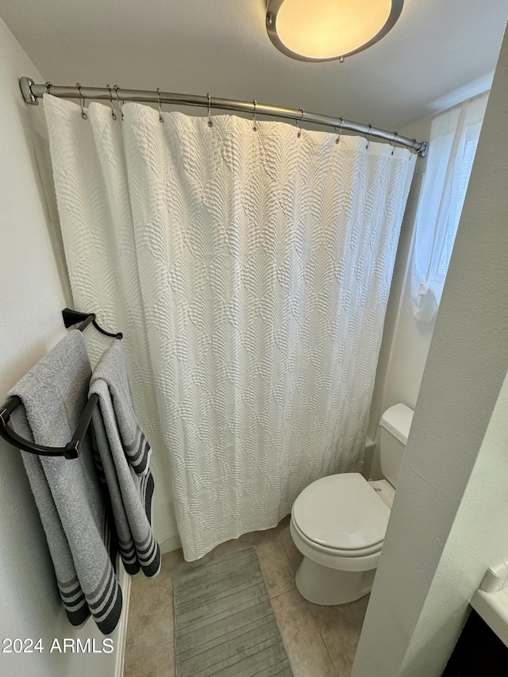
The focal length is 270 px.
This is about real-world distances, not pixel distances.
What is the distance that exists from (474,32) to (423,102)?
0.38m

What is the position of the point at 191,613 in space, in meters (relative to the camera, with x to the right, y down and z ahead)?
(-0.28, 1.23, 1.22)

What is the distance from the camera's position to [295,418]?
1371mm

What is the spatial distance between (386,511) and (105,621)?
111cm

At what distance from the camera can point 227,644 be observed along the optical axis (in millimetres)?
1126

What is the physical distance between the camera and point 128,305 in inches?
38.5

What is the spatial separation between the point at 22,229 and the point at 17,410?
19.4 inches

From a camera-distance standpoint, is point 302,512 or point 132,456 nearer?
point 132,456

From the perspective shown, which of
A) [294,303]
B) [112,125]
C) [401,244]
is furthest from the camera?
[401,244]

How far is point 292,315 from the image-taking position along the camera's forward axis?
1.16 metres

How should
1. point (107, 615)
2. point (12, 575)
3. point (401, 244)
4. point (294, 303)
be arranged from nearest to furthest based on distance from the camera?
point (12, 575), point (107, 615), point (294, 303), point (401, 244)

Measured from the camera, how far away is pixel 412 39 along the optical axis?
76 centimetres

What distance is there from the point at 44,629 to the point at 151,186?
113 centimetres

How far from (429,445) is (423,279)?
1.02 m

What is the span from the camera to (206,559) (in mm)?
1428

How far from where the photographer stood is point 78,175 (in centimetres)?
84

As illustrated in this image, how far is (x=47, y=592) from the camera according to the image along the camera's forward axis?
595 mm

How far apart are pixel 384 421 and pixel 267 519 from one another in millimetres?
826

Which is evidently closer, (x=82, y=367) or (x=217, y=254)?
(x=82, y=367)

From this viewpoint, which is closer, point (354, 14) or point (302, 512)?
point (354, 14)

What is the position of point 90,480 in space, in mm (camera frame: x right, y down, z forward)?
(-399, 348, 666)

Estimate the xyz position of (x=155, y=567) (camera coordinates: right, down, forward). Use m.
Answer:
(-0.28, 0.65, 0.77)

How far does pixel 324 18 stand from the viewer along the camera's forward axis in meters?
0.67
